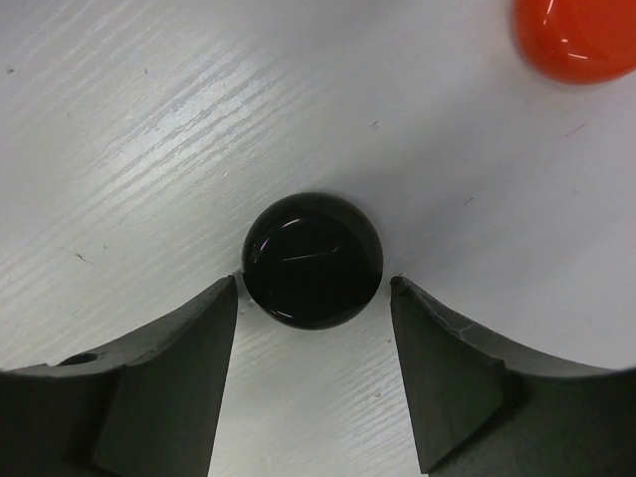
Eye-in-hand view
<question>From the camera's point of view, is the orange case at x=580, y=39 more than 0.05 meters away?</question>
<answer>Yes</answer>
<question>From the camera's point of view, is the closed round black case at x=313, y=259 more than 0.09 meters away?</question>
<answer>Yes</answer>
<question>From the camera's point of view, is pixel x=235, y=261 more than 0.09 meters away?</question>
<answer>Yes</answer>
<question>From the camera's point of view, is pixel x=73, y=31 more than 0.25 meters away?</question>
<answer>No</answer>
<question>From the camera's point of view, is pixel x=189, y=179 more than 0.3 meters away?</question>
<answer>No</answer>
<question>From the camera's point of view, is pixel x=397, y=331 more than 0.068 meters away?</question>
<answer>Yes</answer>
